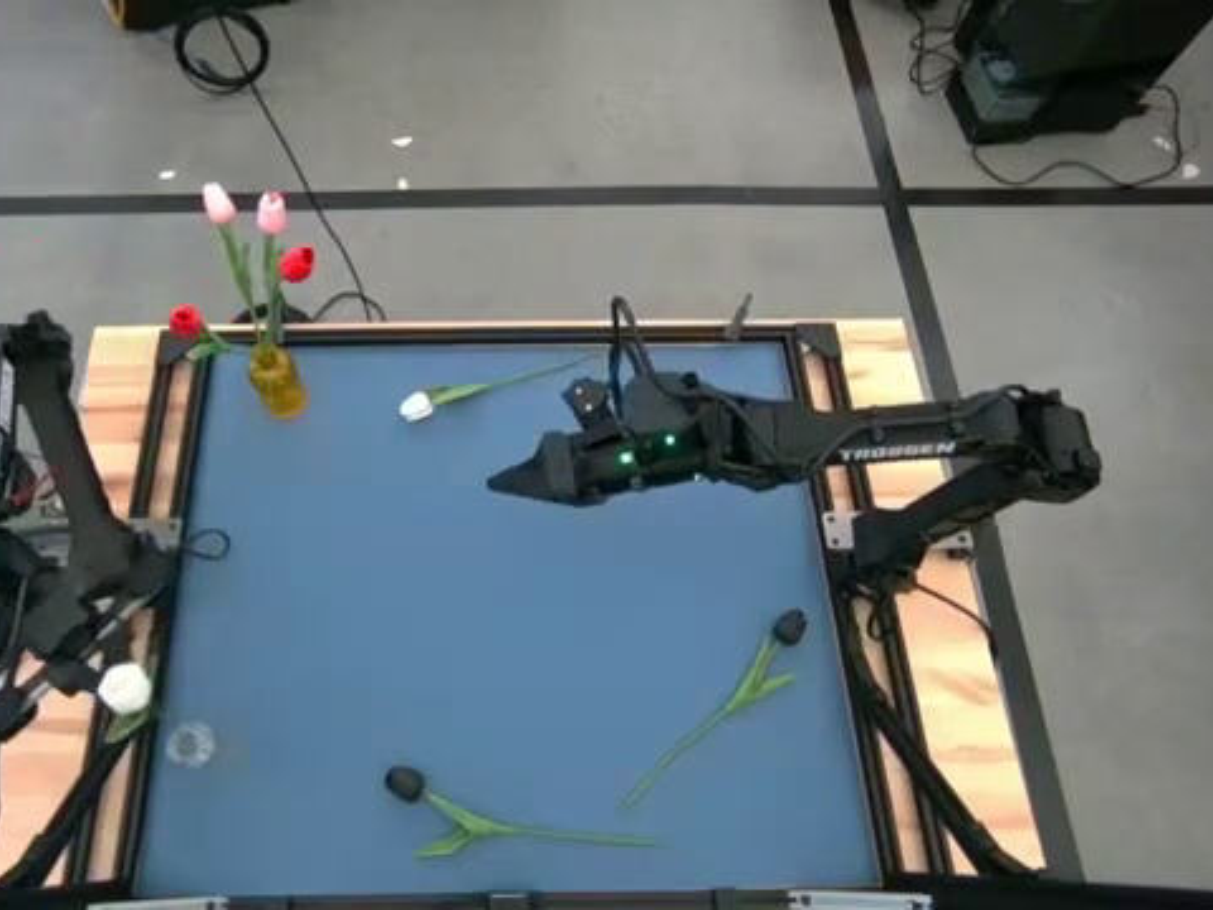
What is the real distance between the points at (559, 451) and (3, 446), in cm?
47.3
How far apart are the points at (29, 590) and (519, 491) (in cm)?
42.0
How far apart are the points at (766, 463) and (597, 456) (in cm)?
14.8
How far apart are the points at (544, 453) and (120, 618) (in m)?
0.38
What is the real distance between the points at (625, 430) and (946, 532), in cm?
37.7
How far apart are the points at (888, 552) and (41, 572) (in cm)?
84.0
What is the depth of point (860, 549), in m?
0.92
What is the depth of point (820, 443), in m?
0.69
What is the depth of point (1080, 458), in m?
0.67
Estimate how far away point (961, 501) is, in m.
0.79
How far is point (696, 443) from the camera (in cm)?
67.9
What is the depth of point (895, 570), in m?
0.91
